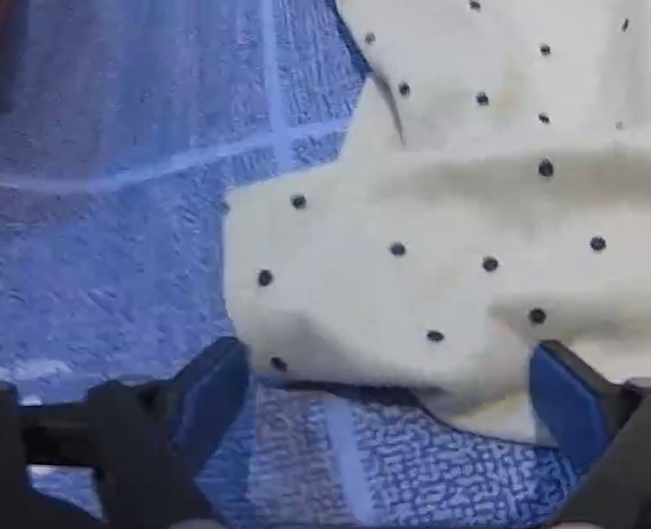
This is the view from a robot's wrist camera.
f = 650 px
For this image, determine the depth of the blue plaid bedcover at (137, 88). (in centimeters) 26.7cm or so.
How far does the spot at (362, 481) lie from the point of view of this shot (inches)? About 6.3in from the camera.
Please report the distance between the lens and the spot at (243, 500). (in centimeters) 16.2cm from the camera.
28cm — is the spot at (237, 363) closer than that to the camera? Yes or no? Yes.
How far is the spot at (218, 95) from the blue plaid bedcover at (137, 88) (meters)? Roughly 0.042m in a straight line.
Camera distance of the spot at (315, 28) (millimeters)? It's 263mm away.
